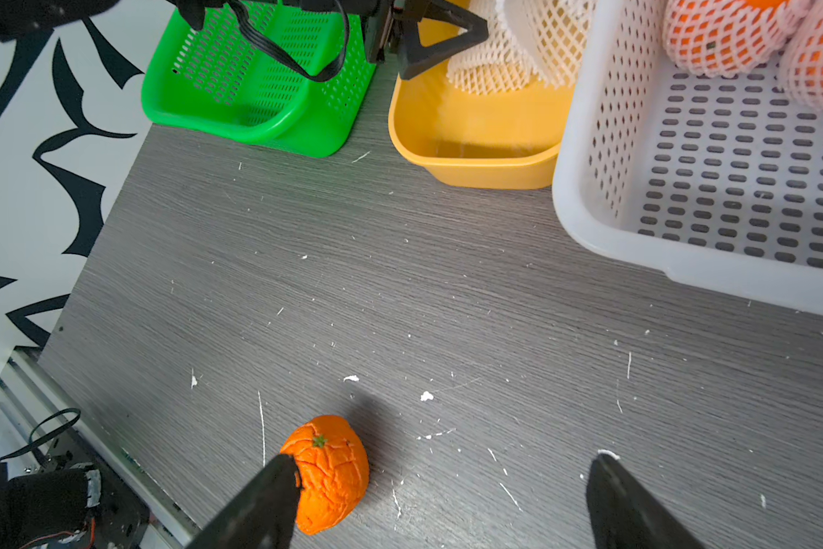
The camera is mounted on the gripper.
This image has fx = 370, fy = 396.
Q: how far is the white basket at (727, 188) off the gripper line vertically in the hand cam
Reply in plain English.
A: 1.4 centimeters up in the wrist view.
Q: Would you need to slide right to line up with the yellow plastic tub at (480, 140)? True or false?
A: true
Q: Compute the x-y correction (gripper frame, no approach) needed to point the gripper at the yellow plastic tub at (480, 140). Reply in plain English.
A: You'd move 2.7 centimeters right and 2.7 centimeters up.
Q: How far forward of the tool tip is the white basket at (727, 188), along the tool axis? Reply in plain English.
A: I'd say 18.9 centimeters.
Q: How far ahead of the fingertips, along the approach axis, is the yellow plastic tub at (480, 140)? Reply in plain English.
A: Around 29.1 centimeters forward.
